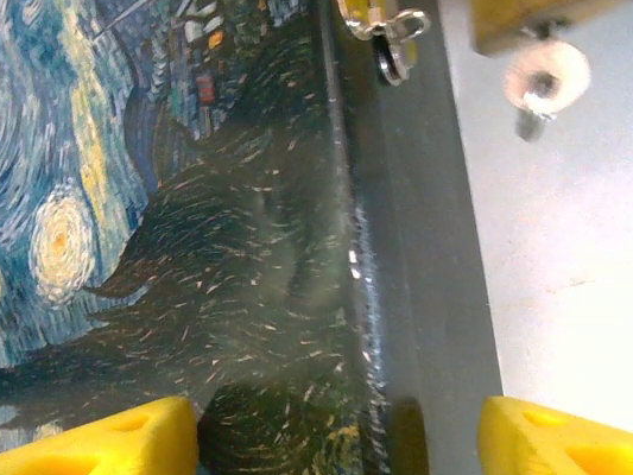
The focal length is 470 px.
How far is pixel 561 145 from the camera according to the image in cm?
13.6

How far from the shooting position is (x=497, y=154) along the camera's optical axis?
145 mm

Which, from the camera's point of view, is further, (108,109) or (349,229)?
(108,109)

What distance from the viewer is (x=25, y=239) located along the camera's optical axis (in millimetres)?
135

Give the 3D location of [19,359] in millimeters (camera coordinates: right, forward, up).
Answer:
(-84, 133, -35)

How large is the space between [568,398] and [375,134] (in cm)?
9.8

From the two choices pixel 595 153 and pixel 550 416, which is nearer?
pixel 550 416

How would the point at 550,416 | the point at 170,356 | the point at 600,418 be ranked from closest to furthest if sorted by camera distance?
the point at 550,416 < the point at 170,356 < the point at 600,418

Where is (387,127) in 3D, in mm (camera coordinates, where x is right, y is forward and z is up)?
(14, 94, 22)

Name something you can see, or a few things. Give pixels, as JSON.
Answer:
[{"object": "key", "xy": [549, 76]}]

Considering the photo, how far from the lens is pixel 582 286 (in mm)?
130

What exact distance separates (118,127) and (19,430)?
8.9 cm

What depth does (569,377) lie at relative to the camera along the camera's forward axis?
0.13 m

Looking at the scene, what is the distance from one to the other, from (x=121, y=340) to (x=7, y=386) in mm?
53

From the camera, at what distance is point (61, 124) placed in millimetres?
130

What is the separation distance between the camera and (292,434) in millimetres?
85

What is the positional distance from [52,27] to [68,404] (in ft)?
0.34

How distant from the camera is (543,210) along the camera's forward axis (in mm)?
137
